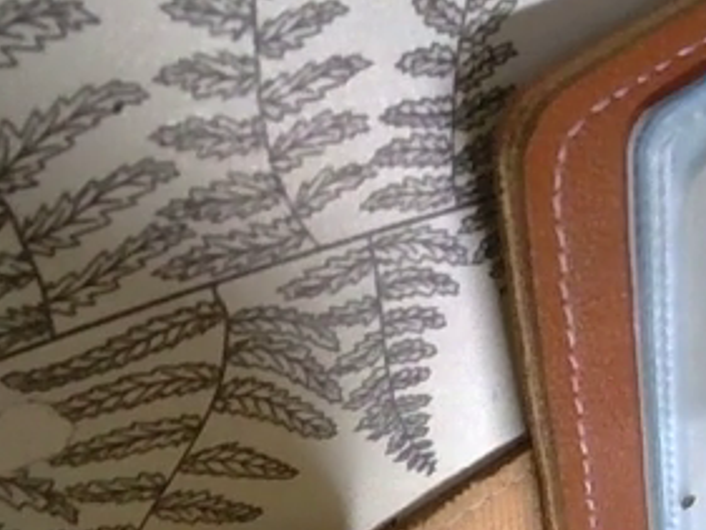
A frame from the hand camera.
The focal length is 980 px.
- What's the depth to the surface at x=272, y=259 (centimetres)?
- 7.4 centimetres
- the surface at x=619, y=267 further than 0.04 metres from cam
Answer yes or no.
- Yes
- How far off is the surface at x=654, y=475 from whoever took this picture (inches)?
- 4.0 inches
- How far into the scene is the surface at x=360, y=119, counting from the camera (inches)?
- 2.9 inches
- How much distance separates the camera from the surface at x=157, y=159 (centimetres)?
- 6.5 centimetres
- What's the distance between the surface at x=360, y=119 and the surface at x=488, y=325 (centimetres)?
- 2.7 centimetres
